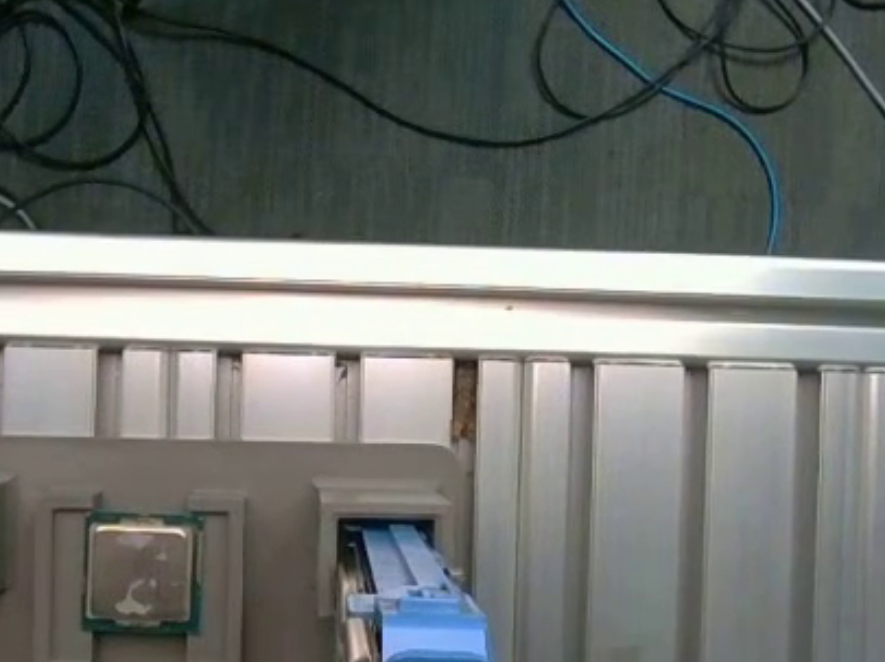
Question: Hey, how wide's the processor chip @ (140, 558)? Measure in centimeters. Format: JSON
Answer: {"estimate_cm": 3.4}

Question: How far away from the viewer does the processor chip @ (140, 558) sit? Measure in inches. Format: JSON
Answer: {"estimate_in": 10.5}

